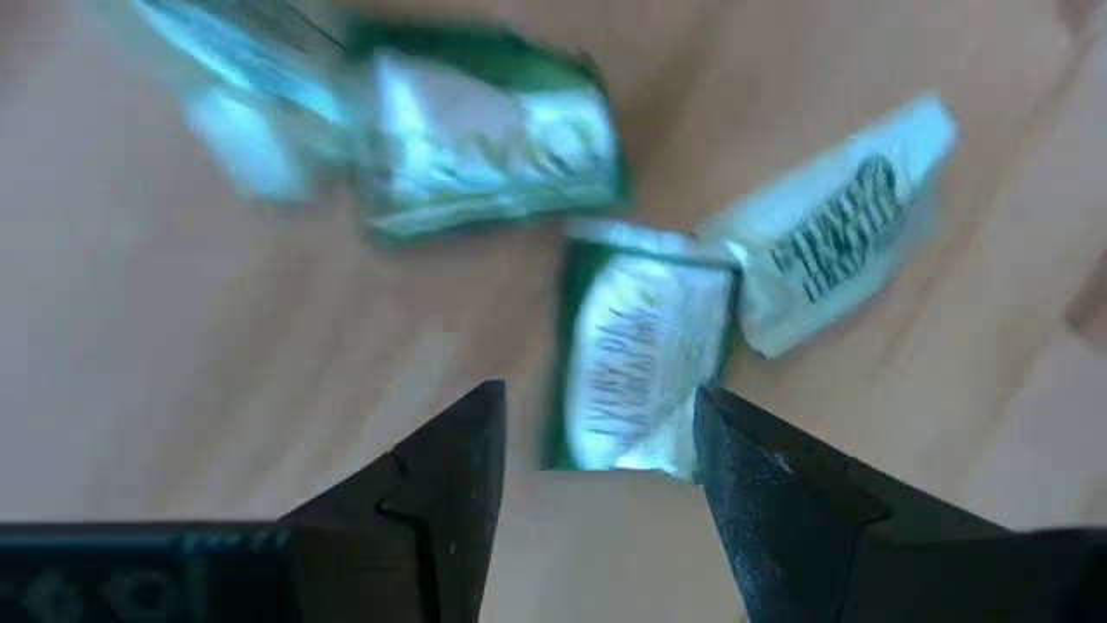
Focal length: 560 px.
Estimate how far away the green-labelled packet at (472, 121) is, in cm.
10.8
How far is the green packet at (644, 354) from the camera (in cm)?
12.1
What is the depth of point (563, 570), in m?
0.126
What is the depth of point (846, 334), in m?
0.137
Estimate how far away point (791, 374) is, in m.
0.135
